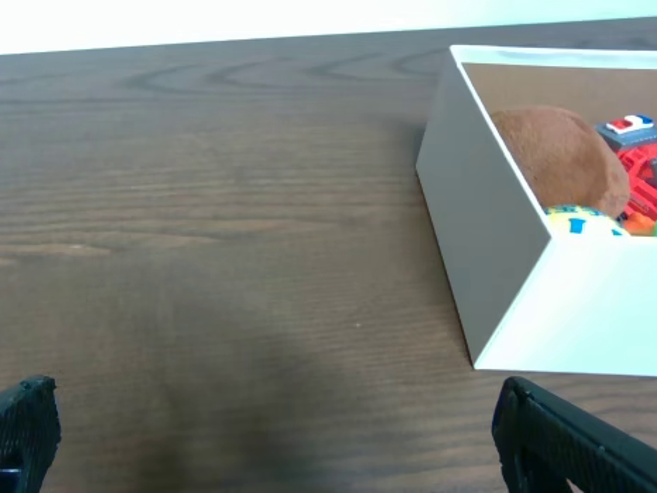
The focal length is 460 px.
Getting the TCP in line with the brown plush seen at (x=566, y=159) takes 164 mm right and 2 mm up.
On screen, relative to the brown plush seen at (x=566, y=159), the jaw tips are lower.
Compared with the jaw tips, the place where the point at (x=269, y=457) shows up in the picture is lower.
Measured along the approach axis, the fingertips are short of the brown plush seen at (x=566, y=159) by 175 mm.
